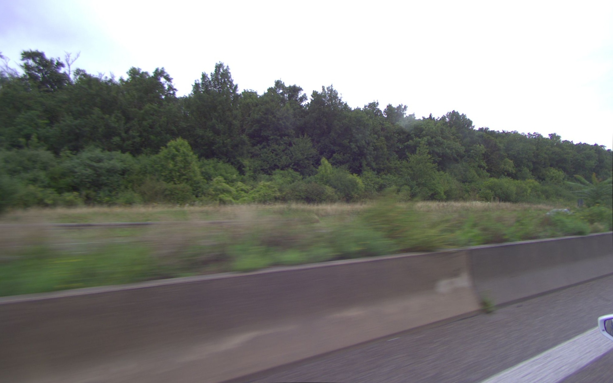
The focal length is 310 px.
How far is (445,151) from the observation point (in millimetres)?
61928

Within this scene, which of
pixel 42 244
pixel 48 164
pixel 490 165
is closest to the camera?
pixel 42 244

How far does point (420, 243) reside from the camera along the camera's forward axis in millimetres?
4064

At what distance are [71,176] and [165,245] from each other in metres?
28.9

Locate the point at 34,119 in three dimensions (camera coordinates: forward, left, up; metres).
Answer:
(30.96, 27.02, 7.07)

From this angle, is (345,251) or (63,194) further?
(63,194)

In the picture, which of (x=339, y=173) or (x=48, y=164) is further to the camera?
(x=339, y=173)

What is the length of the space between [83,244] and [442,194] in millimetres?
50013

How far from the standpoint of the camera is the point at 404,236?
4.45 metres

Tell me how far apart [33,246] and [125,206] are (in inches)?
846

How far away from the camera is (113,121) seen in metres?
33.9

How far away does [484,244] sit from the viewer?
466 cm

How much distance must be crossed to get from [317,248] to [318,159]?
45.1 meters

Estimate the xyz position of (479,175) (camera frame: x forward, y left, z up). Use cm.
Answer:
(6613, -3585, 378)

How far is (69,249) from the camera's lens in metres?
3.10

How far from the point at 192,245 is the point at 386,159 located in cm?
5151

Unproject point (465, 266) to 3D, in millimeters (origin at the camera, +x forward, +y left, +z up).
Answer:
(4264, -2134, -947)

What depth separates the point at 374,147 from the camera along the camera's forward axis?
52.7 metres

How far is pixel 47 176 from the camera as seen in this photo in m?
25.7

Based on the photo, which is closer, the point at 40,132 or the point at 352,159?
the point at 40,132

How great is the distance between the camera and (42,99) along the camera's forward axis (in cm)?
3680

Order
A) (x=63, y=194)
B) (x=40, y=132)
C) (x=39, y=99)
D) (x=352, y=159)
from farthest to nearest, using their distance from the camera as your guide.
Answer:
(x=352, y=159) > (x=39, y=99) > (x=40, y=132) > (x=63, y=194)

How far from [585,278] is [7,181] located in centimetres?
2597
